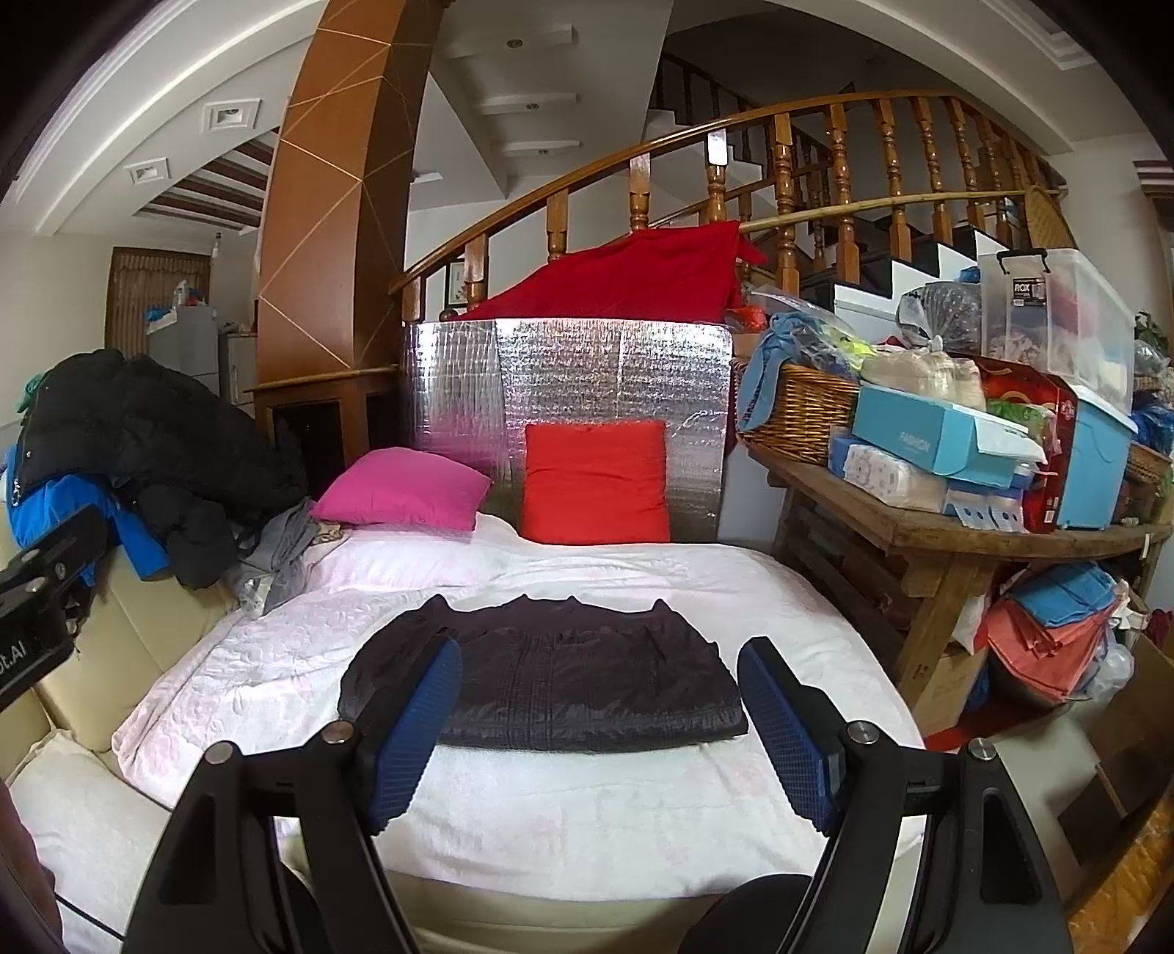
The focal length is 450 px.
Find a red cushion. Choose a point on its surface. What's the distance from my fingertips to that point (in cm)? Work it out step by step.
Where the fingertips would meet: at (601, 642), depth: about 12.9 cm
Red cushion: at (593, 478), depth: about 126.5 cm
Ahead = object depth - fingertip depth = 126.5 - 12.9 = 113.6 cm
Right of the fingertips: about -1.3 cm
Down from the fingertips: about -14.5 cm
Straight-line distance = sqrt(ahead^2 + right^2 + down^2) = sqrt(113.6^2 + (-1.3)^2 + (-14.5)^2) = 114.5 cm
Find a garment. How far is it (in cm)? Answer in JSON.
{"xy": [556, 674], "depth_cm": 59.9}
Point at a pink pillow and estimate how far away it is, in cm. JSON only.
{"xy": [393, 485], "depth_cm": 100.4}
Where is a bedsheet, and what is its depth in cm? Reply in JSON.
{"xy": [698, 820], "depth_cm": 43.1}
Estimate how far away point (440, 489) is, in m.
1.058
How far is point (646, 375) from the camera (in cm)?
134.6
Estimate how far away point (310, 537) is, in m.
0.942
